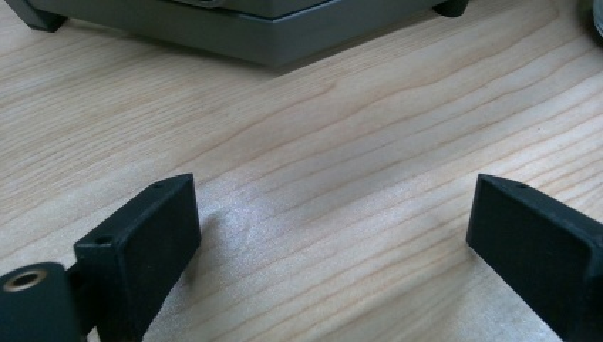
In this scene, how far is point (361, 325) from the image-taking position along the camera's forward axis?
2.67 inches

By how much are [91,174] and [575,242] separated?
0.349 feet

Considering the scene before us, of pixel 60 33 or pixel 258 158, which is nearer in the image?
pixel 258 158

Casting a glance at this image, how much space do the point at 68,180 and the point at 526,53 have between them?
156mm

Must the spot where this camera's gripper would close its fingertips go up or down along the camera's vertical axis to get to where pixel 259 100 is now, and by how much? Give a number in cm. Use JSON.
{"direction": "up", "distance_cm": 3.0}

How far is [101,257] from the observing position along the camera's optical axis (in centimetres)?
4.3

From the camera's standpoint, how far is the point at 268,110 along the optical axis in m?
0.097

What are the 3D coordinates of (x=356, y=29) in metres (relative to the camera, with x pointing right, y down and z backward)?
(0.018, -0.047, -0.101)

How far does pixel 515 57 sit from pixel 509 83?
0.014 metres

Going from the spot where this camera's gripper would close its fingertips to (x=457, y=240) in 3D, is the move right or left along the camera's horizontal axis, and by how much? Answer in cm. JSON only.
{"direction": "right", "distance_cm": 3.0}

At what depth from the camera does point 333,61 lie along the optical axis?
0.108 metres

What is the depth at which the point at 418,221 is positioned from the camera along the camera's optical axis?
3.14 inches

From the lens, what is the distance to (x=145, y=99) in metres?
0.098

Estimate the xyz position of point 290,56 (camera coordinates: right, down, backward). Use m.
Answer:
(-0.003, -0.035, -0.093)

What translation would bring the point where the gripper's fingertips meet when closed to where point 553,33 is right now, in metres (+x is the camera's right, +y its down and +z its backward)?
(0.088, -0.061, -0.005)

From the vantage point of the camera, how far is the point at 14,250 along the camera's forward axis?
7.4cm

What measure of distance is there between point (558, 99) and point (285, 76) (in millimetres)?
91

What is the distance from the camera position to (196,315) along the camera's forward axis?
0.068 m

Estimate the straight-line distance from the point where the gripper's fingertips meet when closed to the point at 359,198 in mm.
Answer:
31

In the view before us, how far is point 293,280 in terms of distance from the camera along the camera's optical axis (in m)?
0.072

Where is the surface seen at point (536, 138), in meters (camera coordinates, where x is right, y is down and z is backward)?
(0.072, -0.010, -0.094)

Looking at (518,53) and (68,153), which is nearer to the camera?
(68,153)

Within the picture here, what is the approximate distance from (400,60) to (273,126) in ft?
0.172

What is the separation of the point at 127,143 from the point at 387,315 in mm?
84
